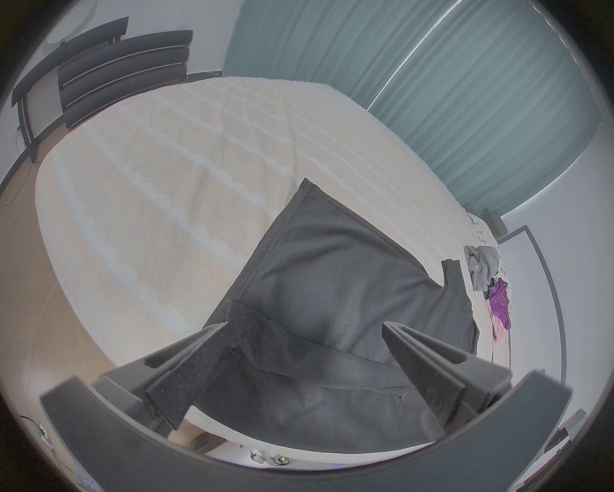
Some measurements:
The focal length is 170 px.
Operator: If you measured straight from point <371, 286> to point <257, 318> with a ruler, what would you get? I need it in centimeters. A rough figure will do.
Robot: 15 centimeters
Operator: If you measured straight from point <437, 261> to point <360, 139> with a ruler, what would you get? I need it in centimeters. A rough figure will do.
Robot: 44 centimeters
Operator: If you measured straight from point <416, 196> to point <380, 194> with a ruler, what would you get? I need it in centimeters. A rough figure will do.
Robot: 24 centimeters
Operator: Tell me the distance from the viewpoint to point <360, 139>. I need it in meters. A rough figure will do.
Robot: 0.48 meters
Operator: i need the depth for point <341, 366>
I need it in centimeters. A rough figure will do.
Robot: 15 centimeters
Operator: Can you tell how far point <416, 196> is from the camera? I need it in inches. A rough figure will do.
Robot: 19 inches
